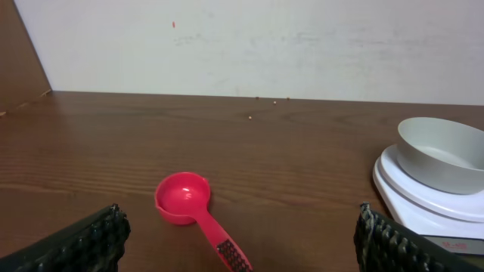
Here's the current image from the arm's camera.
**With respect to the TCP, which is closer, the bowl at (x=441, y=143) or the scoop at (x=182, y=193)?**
the scoop

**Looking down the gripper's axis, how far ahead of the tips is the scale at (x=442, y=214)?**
131 millimeters

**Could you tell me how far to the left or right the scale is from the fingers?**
right 219 millimeters

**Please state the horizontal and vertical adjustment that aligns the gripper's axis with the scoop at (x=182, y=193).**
left 78 millimeters; down 130 millimeters

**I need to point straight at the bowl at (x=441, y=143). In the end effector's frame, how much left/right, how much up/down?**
right 277 millimeters; down 88 millimeters

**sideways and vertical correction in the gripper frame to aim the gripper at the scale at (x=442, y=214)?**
right 219 millimeters; down 122 millimeters

